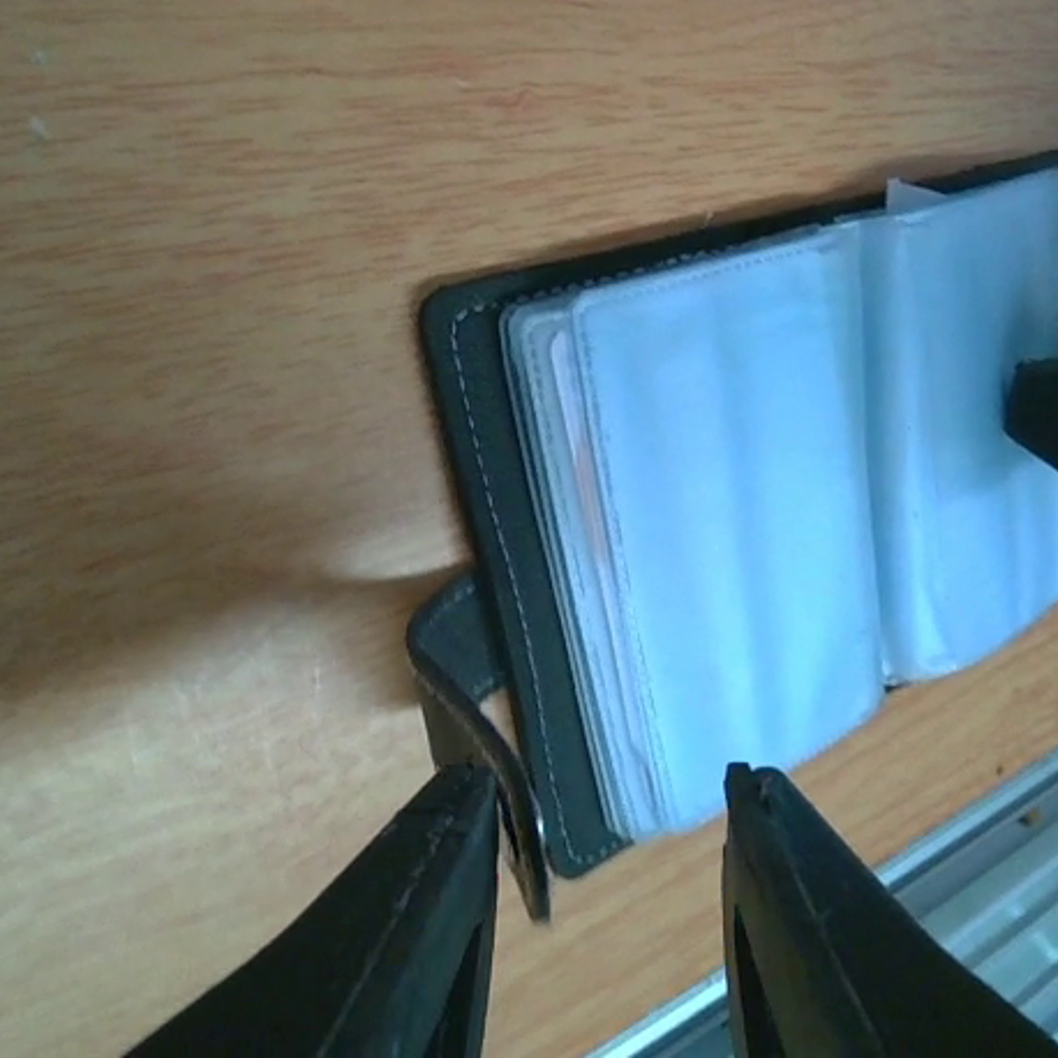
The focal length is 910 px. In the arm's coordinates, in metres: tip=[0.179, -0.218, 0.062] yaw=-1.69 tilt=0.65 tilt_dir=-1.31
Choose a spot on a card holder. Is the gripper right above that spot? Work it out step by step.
Card holder: pixel (490, 631)
Where the gripper would land: (424, 662)
Gap right in the picture ≈ 0.012 m
Gap up in the picture ≈ 0.001 m
Picture right, in the arm's axes = (cos(yaw), sin(yaw)) = (cos(-1.69), sin(-1.69)) = (-0.119, -0.993)
Picture up, in the arm's axes = (-sin(yaw), cos(yaw)) = (0.993, -0.119)
Move = gap right × picture right + gap up × picture up = 0.012 × (-0.119, -0.993) + 0.001 × (0.993, -0.119) = (0.000, -0.012) m
New position = tip + move = (0.179, -0.218) + (0.000, -0.012) = (0.179, -0.230) m
Length of the move = √(0.000² + (-0.012)²) = 0.012 m
Lined up (within 0.02 m)? 0.012 < 0.02, so yes
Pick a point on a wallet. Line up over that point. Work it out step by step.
Wallet: pixel (754, 504)
Where the gripper would land: (424, 662)
Gap right in the picture ≈ 0.058 m
Gap up in the picture ≈ 0.018 m
Picture right, in the arm's axes = (cos(yaw), sin(yaw)) = (cos(-1.69), sin(-1.69)) = (-0.119, -0.993)
Picture up, in the arm's axes = (-sin(yaw), cos(yaw)) = (0.993, -0.119)
Move = gap right × picture right + gap up × picture up = 0.058 × (-0.119, -0.993) + 0.018 × (0.993, -0.119) = (0.011, -0.060) m
New position = tip + move = (0.179, -0.218) + (0.011, -0.060) = (0.190, -0.278) m
Length of the move = √(0.011² + (-0.060)²) = 0.061 m
Lined up before moving (within 0.02 m)? 0.061 ≥ 0.02, so no
